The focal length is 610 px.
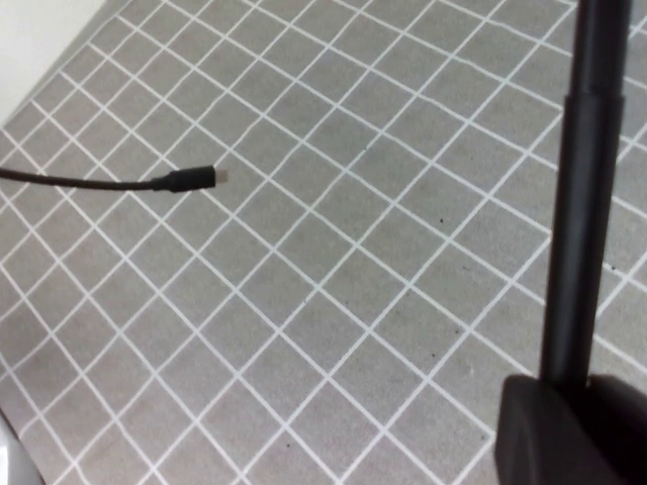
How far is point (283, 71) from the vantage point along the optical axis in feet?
1.765

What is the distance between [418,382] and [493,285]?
0.262ft

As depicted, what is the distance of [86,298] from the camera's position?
0.481 meters

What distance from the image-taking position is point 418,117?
0.475 metres

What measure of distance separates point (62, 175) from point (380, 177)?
0.290 meters

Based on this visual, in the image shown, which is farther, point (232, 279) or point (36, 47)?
point (36, 47)

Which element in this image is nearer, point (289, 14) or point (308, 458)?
point (308, 458)

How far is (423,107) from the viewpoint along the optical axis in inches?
18.80

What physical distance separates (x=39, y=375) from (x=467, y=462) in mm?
313

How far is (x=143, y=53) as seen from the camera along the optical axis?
60.1 centimetres

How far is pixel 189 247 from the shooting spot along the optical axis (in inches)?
18.68

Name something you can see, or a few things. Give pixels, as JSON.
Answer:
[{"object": "pen", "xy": [586, 202]}]

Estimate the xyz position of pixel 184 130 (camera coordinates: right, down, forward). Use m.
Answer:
(-0.120, -0.109, 0.535)

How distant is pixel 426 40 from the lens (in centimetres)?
51.0

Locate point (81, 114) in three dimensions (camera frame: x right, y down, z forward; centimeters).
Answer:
(-22.6, -13.3, 58.1)

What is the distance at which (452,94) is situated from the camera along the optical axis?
1.562ft

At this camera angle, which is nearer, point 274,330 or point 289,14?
point 274,330

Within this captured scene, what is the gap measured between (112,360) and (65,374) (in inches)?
1.52
